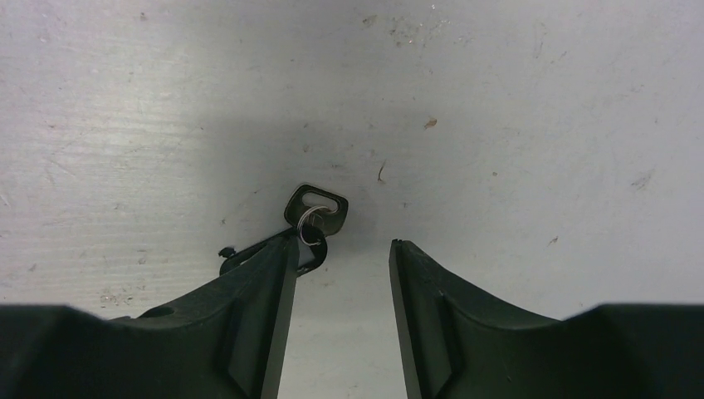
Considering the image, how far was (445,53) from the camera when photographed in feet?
0.433

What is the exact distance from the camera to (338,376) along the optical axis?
205 mm

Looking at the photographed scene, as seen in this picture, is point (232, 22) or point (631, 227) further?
point (631, 227)

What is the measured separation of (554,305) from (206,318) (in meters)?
0.225

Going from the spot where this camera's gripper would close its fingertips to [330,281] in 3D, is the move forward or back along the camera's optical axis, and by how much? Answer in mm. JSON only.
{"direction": "forward", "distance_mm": 21}

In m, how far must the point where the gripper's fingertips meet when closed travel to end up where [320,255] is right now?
0.014

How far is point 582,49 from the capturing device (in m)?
0.144

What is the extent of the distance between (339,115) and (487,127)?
0.064 meters

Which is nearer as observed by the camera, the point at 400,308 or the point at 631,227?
the point at 400,308

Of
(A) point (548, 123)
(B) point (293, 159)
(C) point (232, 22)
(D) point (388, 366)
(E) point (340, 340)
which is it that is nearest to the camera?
(C) point (232, 22)

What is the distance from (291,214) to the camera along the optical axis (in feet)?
0.483

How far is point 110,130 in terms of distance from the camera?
0.117 meters

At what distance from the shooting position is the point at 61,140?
0.378 feet

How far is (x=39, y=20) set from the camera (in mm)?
100

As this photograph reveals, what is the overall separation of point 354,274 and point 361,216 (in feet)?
0.105

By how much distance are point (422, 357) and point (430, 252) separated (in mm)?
89

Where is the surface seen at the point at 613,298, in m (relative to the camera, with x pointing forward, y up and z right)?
(0.236, -0.066, 0.176)

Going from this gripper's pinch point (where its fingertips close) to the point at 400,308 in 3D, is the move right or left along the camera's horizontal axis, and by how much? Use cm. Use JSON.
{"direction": "right", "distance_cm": 2.1}

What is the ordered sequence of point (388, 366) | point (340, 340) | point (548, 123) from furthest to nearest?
point (388, 366), point (340, 340), point (548, 123)

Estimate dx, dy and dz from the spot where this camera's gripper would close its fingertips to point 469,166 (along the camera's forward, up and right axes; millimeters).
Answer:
(9, 32, 56)

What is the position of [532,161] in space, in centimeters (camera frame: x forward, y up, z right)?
(16.5, 1.7, 8.4)

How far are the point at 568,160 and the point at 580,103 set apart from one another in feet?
0.089

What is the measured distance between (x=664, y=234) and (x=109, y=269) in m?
0.296

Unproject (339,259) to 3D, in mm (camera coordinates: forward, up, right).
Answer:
(165, -28, -4)

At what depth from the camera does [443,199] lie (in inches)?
6.43

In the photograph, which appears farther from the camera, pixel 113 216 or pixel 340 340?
pixel 340 340

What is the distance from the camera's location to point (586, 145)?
16.9 cm
